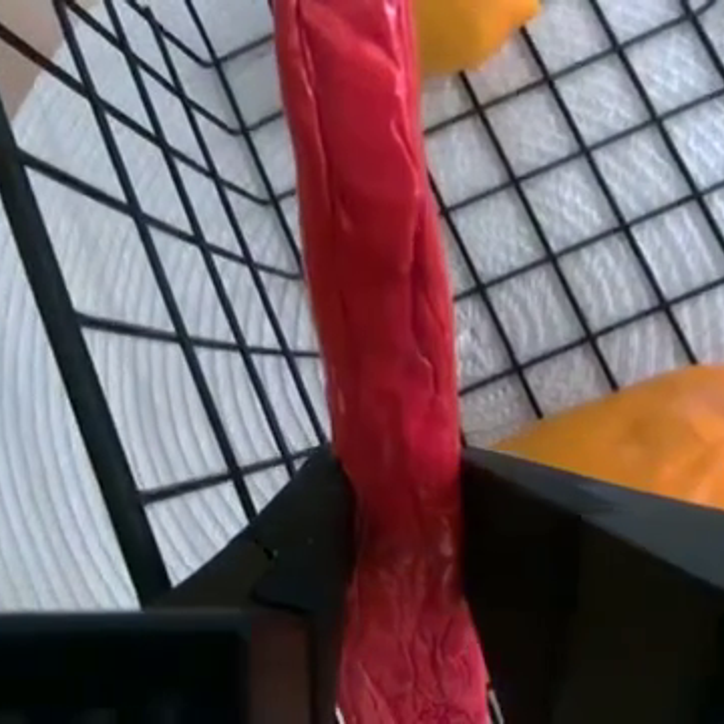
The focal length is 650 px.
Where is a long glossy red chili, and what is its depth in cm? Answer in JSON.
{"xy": [375, 383], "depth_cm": 8.5}
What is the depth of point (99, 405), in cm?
9.3
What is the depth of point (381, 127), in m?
0.079
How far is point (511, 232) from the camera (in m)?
0.213
